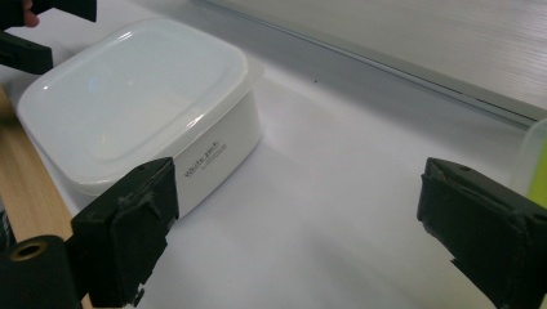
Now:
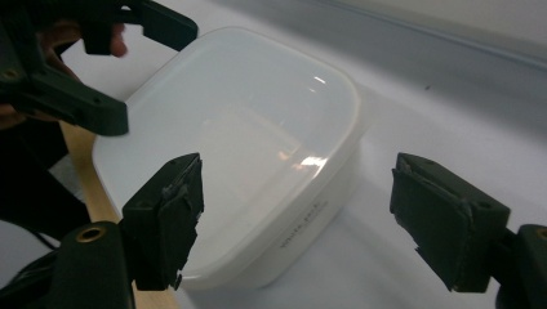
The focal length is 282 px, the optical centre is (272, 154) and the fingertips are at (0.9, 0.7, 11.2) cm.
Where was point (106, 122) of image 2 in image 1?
[34, 61]
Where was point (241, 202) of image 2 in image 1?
[148, 133]
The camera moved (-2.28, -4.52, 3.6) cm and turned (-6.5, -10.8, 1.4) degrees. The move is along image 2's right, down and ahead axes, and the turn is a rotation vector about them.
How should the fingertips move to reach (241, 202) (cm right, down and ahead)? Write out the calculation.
Match in image 1: (148, 133)
Lens distortion: small
With the camera's turn undone = (148, 133) rotated by (6.5, 10.8, -1.4) degrees = (205, 105)
Shift in y = 105 − 202 = -97 px
Pixels from centre = 105 − 154 = -49 px
Depth = (focal length × move down − pixels from centre × move ahead) ÷ shift = (282 × (-4.52) − (-49) × 3.6) ÷ (-97) = (-1274.64 − (-176.4)) ÷ (-97) = -1098.24 ÷ (-97) = 11.3 cm
Right of the camera = (x − centre x) × depth ÷ focal length = (241 − 272) × 11.3 ÷ 282 = -1.2 cm
Down from the camera = (y − centre y) × depth ÷ focal length = (202 − 154) × 11.3 ÷ 282 = 1.9 cm
Offset = (right, down, depth) − fingertips = (-1.2, 1.9, 11.3) − (0.9, 0.7, 11.2) = (-2.1, 1.2, 0.1) cm
Between the fingers? maybe
